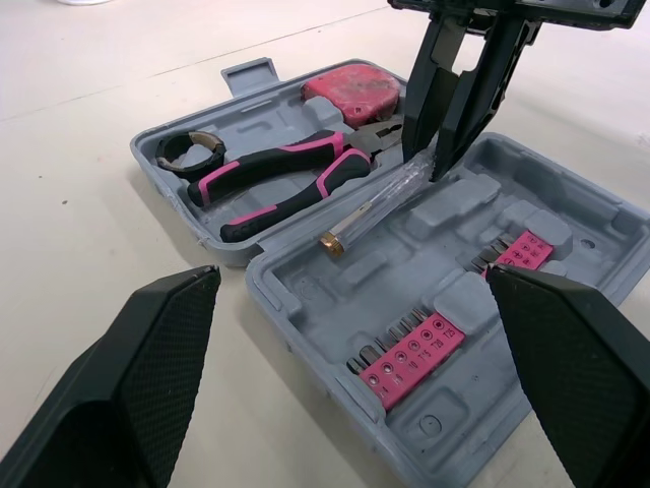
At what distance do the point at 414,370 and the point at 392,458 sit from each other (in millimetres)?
33

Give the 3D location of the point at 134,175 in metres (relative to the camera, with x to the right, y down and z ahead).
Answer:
(-0.112, -0.043, 0.242)

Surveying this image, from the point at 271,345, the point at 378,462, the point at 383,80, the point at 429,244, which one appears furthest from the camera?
the point at 383,80

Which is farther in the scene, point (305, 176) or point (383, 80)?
point (383, 80)

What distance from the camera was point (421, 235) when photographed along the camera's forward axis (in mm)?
203

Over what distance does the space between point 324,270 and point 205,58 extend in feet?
0.867

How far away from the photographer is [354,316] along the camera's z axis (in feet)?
0.566

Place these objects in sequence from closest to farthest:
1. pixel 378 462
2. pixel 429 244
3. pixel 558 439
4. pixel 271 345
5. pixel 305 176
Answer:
pixel 558 439, pixel 378 462, pixel 271 345, pixel 429 244, pixel 305 176

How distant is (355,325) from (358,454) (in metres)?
0.048

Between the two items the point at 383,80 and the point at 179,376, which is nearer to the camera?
the point at 179,376

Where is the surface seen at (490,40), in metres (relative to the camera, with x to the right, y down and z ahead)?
(0.073, -0.089, 0.173)

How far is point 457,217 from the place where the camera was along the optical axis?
0.209 meters

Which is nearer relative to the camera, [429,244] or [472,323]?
[472,323]

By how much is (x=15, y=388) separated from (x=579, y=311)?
19.5cm

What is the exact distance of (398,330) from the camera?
0.169 m

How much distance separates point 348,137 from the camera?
25.0 centimetres

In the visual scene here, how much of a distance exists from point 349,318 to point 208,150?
0.480 feet

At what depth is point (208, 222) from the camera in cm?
21.6

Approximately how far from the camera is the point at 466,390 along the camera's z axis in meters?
0.154

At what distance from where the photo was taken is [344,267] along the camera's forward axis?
0.627 ft

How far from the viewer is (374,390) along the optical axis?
5.87 inches

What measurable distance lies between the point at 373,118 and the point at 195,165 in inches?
4.84

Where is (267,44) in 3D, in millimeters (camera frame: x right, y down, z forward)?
(-51, -190, 380)
